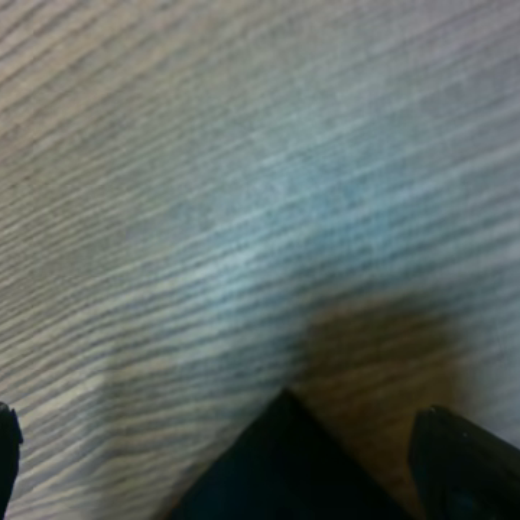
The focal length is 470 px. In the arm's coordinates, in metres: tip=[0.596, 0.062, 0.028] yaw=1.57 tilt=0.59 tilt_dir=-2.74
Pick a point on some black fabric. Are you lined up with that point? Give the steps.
Black fabric: at (286, 475)
Spot straight below the gripper: (244, 400)
Error right in the picture ≈ 0.012 m
Error up in the picture ≈ -0.017 m
Picture right, in the arm's axes = (cos(yaw), sin(yaw)) = (cos(1.57), sin(1.57)) = (0.001, 1.000)
Picture up, in the arm's axes = (-sin(yaw), cos(yaw)) = (-1.000, 0.001)
Move = error right × picture right + error up × picture up = 0.012 × (0.001, 1.000) + (-0.017) × (-1.000, 0.001) = (0.017, 0.012) m
Goal = tip + move = (0.596, 0.062) + (0.017, 0.012) = (0.613, 0.074) m
Length of the move = √(0.017² + 0.012²) = 0.021 m
Lined up (within 0.02 m)? 0.021 ≥ 0.02, so no
